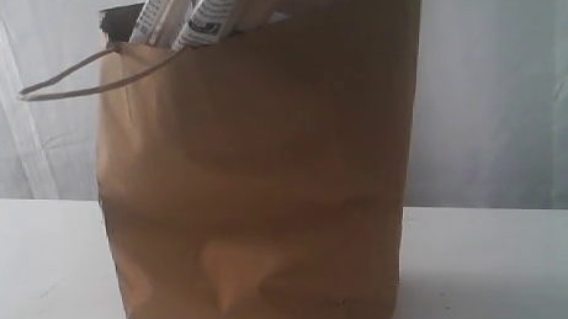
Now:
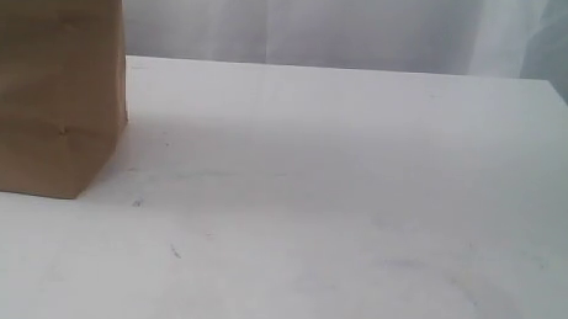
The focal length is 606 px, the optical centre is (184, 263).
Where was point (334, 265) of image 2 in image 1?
out of view
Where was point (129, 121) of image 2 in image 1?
[401, 280]
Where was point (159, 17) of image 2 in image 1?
[425, 165]
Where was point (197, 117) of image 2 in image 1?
[479, 275]
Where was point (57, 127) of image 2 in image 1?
[334, 299]
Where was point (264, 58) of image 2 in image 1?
[550, 199]
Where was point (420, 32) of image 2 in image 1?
out of view
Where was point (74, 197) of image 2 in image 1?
out of view
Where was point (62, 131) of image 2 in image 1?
[339, 302]
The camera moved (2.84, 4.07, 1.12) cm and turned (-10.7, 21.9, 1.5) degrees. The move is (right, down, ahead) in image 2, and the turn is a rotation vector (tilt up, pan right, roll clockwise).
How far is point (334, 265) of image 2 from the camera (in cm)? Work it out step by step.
In image 1: out of view, so can't triangulate
Depth ≈ 41.0 cm
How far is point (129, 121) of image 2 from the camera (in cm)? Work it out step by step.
In image 1: (401, 280)
Lens distortion: small
With the camera's turn undone = (401, 280) rotated by (10.7, -21.9, -1.5) degrees = (160, 165)
Disparity in y = 165 - 121 = 44 px
Pixels from centre = 165 - 263 = -98 px
Depth = (focal length * move down - pixels from centre * move ahead) / disparity = (606 * 4.07 - (-98) * 1.12) / 44 = (2466.42 - (-109.76)) / 44 = 2576.18 / 44 = 58.5 cm
